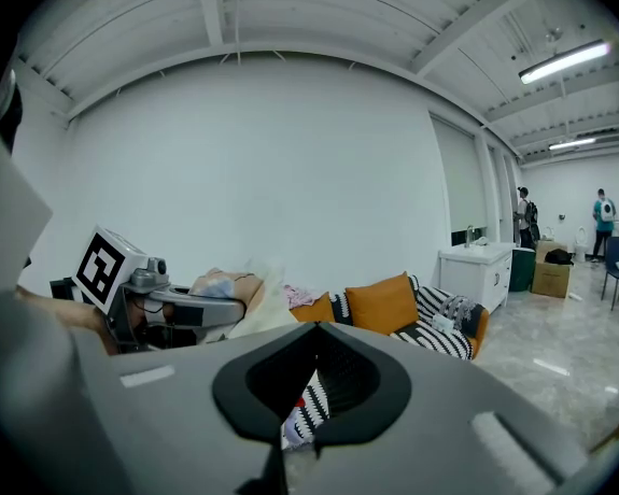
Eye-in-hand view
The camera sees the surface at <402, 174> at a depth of 122.1 centimetres.
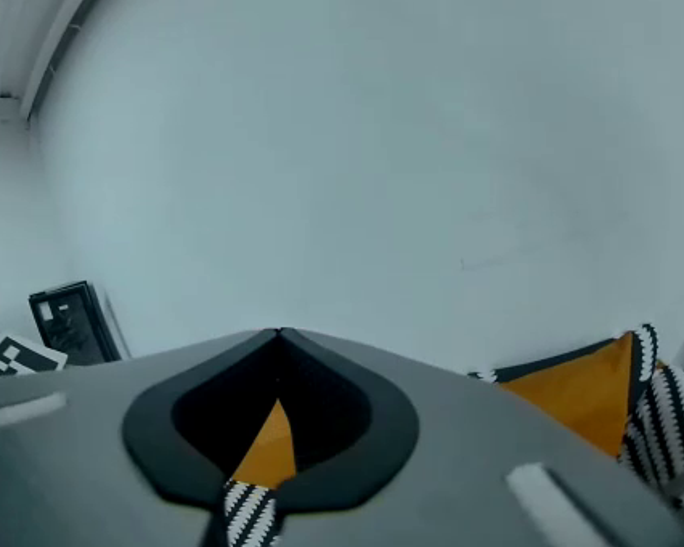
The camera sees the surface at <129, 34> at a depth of 44.9 centimetres.
